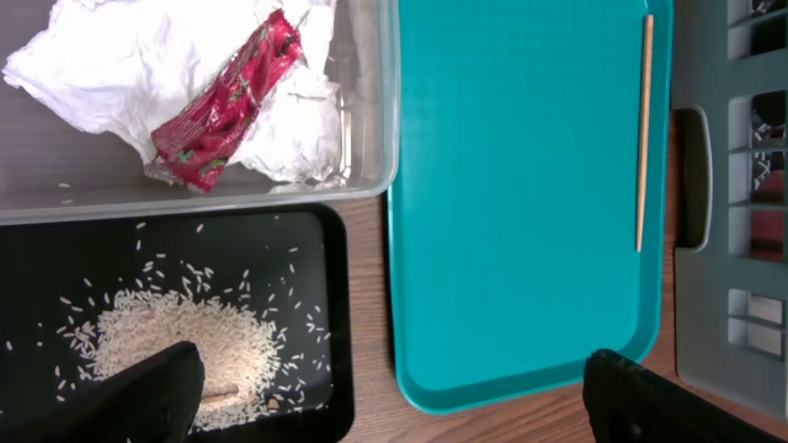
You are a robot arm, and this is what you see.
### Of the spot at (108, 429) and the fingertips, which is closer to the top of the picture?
The fingertips are closer to the top edge than the spot at (108, 429).

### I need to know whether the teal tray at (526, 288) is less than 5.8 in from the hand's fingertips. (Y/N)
N.

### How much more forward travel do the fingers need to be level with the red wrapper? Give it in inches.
Close to 6.5 in.

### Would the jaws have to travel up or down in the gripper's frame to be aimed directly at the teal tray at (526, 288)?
For pointing at the teal tray at (526, 288), the required vertical shift in the gripper frame is down.

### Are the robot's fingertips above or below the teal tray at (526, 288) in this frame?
The robot's fingertips appear below the teal tray at (526, 288) in the frame.

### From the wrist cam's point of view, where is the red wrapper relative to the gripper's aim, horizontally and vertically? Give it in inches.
Needs 4.6 in to the left and 0.5 in up to point at the red wrapper.

